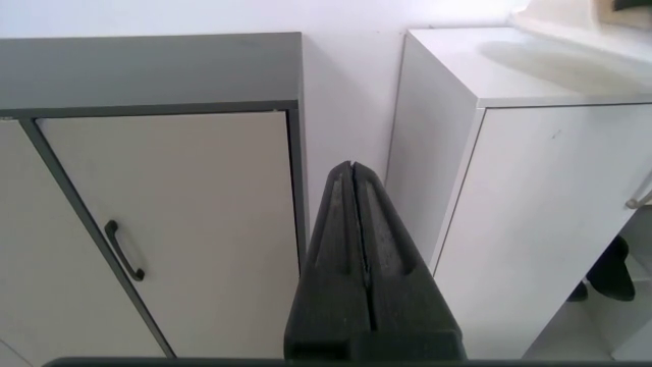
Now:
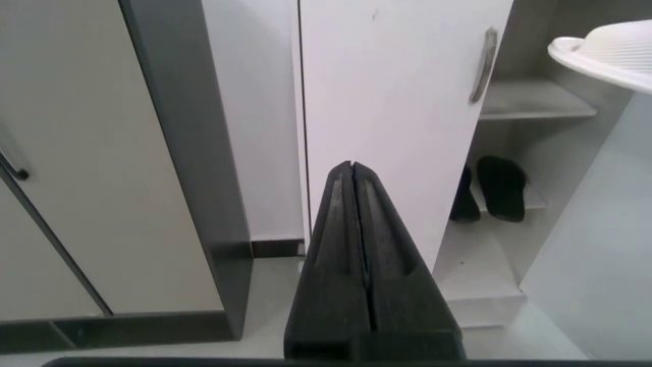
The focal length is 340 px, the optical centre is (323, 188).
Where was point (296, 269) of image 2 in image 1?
hidden
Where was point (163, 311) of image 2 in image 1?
out of view
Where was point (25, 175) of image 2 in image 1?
[142, 275]
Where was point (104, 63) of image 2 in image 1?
[262, 186]
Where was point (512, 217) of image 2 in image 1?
[618, 292]
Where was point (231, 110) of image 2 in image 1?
[317, 172]
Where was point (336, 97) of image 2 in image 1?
[494, 209]
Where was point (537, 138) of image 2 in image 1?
hidden
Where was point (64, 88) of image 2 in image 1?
[211, 206]
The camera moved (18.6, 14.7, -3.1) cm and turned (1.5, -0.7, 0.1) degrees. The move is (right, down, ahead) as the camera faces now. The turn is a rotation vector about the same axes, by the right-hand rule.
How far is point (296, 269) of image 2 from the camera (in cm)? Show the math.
Match in image 1: hidden, so can't triangulate
Estimated depth ≈ 95.5 cm
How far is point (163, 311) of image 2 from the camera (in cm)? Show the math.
Match in image 1: out of view, so can't triangulate
Estimated depth ≈ 70.7 cm
